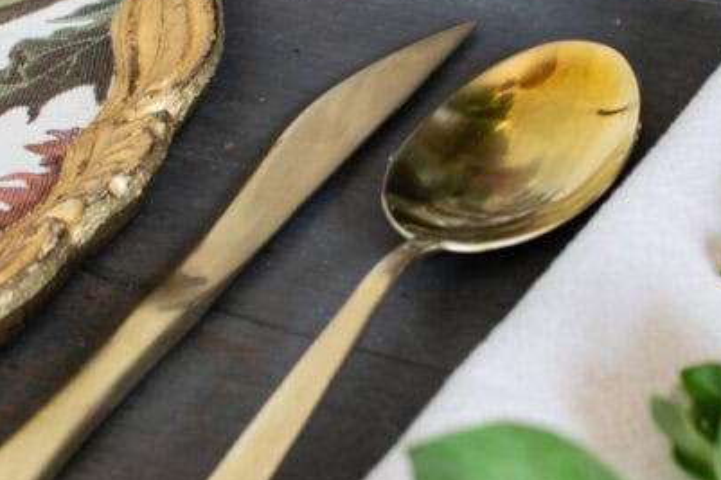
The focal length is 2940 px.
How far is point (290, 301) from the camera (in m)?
0.500
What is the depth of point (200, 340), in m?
0.494
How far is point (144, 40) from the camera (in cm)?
55.2
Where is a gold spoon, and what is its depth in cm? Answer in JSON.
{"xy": [432, 205], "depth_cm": 50.4}
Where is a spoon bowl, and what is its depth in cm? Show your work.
Position in the image: (516, 150)
Endpoints: (392, 227), (633, 74)
Span in pixels = sqrt((633 - 392)^2 + (227 - 74)^2) = 285 px
Actual span ≈ 5.0 cm
Distance from the camera = focal length * actual span / span in pixels = 2940 * 5.0 / 285 = 51.6 cm
